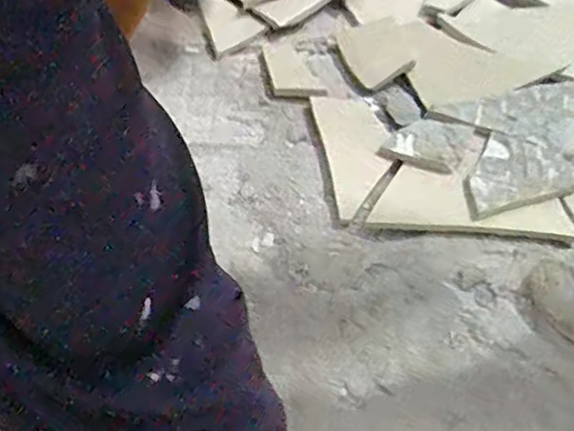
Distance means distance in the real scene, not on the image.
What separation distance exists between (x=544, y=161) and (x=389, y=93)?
181 mm

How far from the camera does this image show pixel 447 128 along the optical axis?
0.606 metres

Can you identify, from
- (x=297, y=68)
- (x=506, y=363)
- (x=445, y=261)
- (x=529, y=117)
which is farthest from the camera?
(x=297, y=68)

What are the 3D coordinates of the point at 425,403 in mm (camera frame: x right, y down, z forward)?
(106, 144, 460)

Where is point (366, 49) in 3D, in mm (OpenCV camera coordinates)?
(100, -210, 760)

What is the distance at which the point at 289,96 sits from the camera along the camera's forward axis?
65.3 centimetres

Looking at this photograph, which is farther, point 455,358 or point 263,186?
point 263,186

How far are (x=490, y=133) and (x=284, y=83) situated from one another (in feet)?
0.742

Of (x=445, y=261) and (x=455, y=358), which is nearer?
(x=455, y=358)

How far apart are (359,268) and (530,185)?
7.24 inches

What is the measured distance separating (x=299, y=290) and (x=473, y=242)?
0.550 feet

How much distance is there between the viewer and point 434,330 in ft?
1.639

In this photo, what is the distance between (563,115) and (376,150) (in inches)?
8.01

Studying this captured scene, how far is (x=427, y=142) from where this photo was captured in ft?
1.951

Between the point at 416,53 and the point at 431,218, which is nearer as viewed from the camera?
the point at 431,218

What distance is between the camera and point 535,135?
0.607m

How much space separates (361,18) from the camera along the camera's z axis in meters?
0.740

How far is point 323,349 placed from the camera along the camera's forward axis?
0.484m

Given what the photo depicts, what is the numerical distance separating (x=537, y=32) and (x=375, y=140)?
0.327 metres

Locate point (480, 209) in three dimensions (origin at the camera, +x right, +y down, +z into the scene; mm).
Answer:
(177, -6, 551)

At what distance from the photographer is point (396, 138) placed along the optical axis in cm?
60.3

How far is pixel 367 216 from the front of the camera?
1.845 feet

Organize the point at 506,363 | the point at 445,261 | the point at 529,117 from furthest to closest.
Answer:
the point at 529,117 → the point at 445,261 → the point at 506,363
